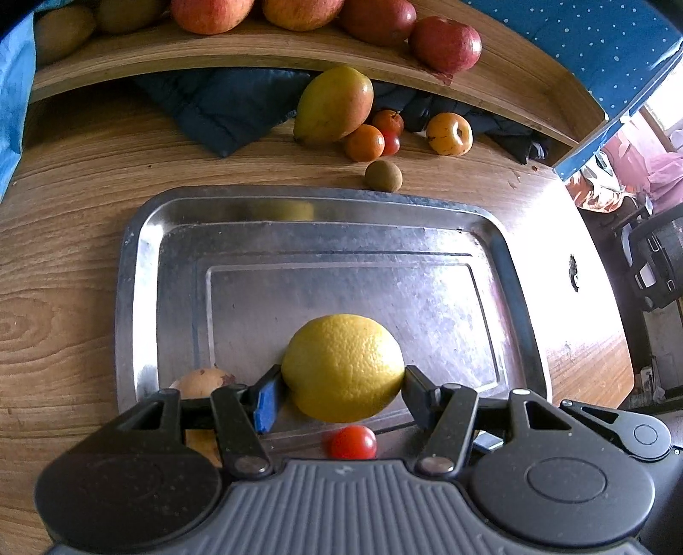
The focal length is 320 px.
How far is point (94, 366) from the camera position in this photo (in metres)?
0.134

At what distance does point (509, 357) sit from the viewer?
0.754 feet

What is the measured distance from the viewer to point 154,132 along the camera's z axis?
7.64 inches

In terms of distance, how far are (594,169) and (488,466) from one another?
1.868m

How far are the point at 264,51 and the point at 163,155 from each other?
4.21 inches

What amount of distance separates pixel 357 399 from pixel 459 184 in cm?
24.2

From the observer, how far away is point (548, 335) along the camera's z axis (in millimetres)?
256

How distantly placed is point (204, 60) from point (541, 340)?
34.3cm

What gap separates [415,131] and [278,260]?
20.7 centimetres

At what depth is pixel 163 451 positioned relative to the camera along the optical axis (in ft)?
0.184

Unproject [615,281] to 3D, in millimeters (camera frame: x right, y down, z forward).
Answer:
(1673, -84, 1408)

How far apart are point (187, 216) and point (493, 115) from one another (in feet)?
1.117

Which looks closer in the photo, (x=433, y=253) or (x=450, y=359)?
(x=450, y=359)

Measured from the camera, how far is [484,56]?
0.286 metres

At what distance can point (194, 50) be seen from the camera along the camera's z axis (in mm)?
154

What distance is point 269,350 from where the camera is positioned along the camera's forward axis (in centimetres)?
17.3

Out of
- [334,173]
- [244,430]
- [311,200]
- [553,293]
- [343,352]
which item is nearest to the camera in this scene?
[244,430]

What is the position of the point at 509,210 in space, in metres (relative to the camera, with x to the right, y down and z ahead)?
(0.177, -0.090, 0.298)

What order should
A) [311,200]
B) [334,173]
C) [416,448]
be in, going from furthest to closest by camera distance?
[334,173] → [311,200] → [416,448]

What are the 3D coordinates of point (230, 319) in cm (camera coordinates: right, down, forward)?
(-6.4, 1.4, 17.1)

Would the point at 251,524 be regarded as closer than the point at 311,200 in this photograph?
Yes

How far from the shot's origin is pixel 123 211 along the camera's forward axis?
0.168 metres
